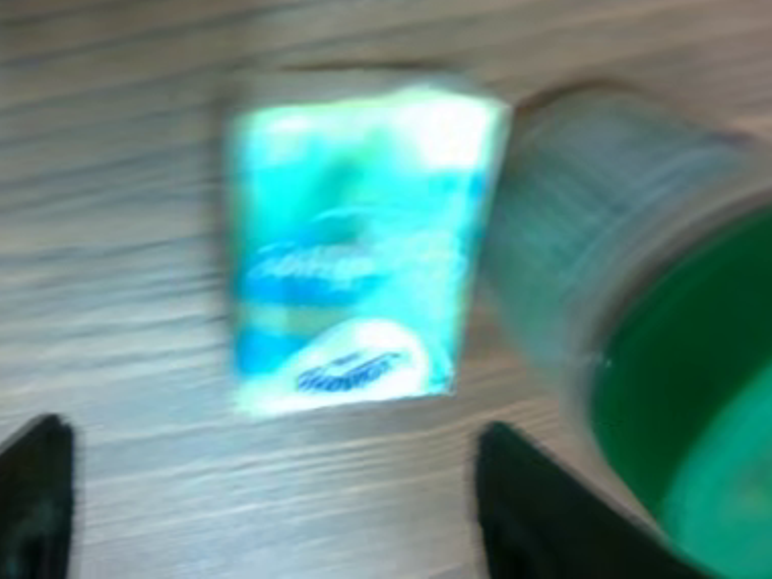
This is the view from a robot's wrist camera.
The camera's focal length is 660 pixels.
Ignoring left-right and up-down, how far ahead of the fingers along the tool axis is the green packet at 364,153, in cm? 4.6cm
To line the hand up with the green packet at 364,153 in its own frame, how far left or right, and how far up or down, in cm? right: 1.3cm; up: 2.9cm
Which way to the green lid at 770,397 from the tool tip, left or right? right
